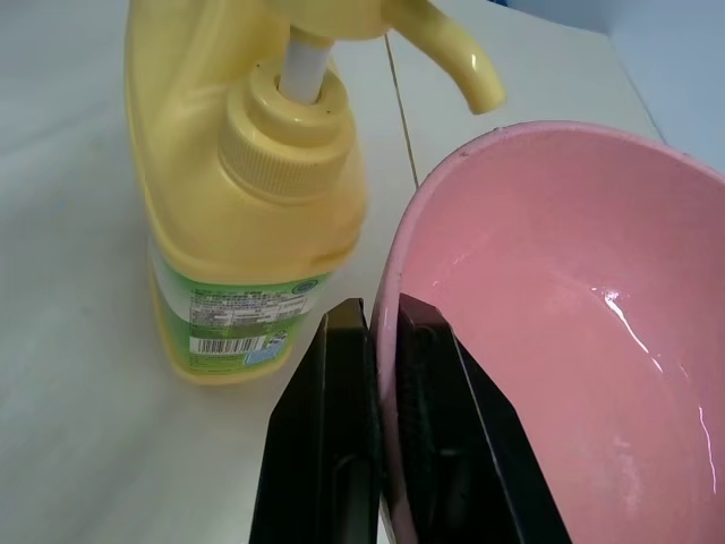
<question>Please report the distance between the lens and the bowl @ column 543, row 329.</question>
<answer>0.145 m</answer>
